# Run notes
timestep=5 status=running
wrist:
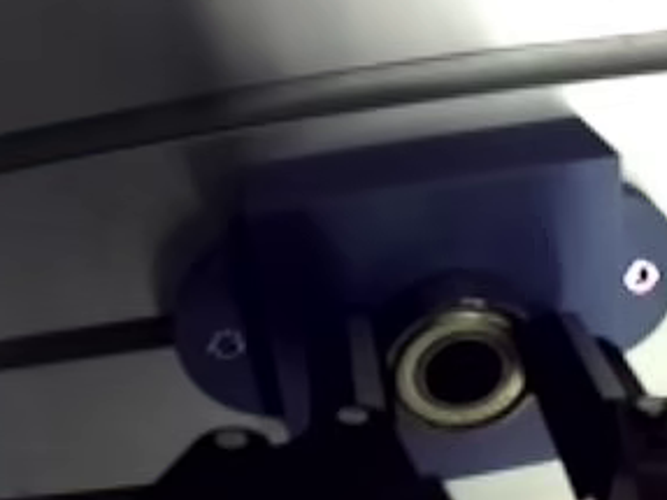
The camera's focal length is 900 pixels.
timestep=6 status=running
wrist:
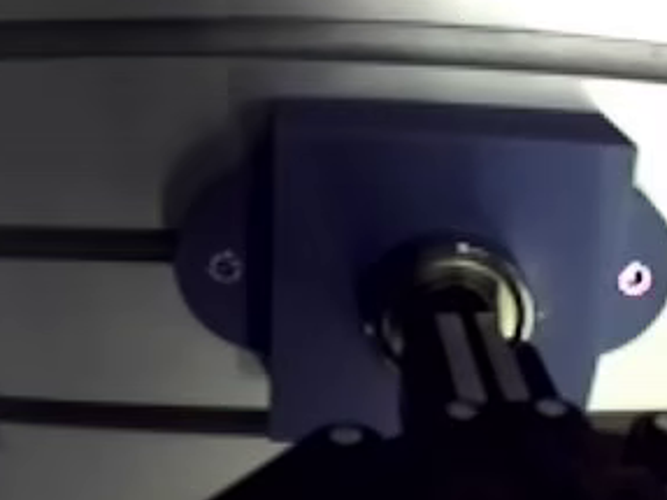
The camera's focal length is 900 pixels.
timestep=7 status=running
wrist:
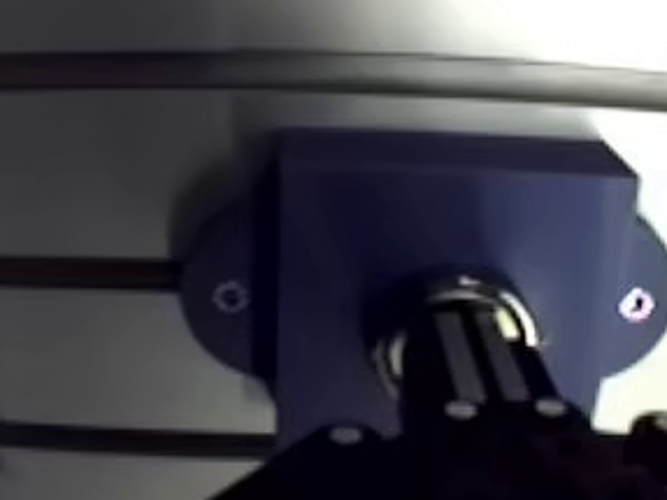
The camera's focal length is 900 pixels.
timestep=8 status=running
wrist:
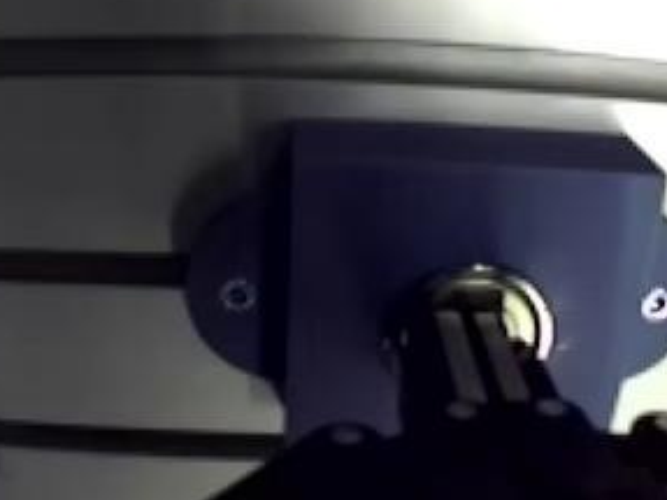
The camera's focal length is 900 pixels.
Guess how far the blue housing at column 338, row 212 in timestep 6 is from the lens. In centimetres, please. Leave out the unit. 18.0
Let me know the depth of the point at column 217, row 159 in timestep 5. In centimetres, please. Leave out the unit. 18.8
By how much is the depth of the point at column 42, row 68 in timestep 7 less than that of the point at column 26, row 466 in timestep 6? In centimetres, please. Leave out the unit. 4.1
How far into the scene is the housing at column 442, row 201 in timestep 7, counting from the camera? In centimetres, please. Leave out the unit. 17.9
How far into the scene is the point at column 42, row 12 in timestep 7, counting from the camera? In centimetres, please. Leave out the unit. 18.2
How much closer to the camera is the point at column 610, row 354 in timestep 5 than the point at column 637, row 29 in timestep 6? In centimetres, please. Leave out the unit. 2.6
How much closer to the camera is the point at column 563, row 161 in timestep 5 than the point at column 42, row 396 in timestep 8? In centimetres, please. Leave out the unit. 4.5
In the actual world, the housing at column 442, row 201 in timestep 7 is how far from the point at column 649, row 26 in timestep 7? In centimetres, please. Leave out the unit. 6.4
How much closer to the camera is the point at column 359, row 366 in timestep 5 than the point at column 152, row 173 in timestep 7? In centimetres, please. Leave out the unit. 4.4
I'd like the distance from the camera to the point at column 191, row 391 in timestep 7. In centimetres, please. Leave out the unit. 22.4
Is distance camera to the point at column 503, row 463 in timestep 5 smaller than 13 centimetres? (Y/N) N
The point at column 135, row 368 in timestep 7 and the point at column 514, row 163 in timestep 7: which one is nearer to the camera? point at column 514, row 163 in timestep 7
